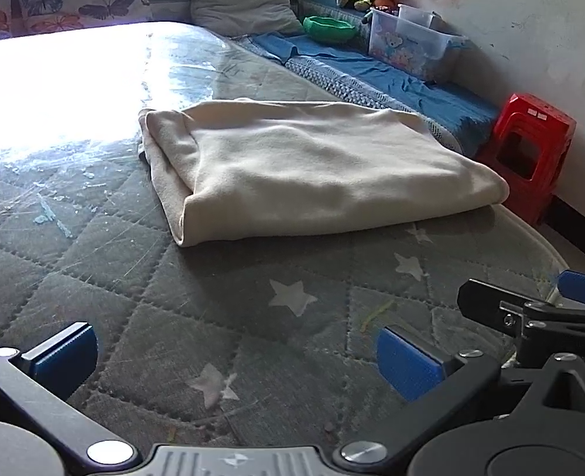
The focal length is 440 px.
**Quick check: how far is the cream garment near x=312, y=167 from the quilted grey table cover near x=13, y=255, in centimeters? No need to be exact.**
About 20 centimeters

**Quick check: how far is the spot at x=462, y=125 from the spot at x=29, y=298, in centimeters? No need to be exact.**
About 160 centimeters

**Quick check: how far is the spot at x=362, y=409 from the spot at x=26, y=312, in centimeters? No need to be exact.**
About 16 centimeters

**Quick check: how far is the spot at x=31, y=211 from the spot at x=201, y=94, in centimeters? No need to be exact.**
About 24 centimeters

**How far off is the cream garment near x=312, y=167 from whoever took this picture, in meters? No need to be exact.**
About 0.30 meters

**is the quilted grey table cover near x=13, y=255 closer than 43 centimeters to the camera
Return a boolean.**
True

